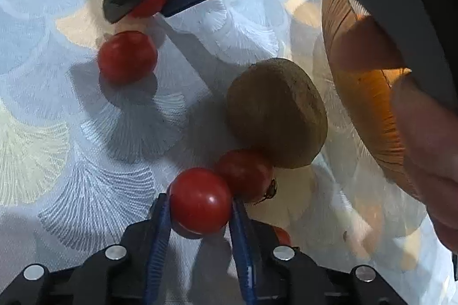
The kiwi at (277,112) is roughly 6 centimeters across.
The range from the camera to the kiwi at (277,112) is 12 centimeters.
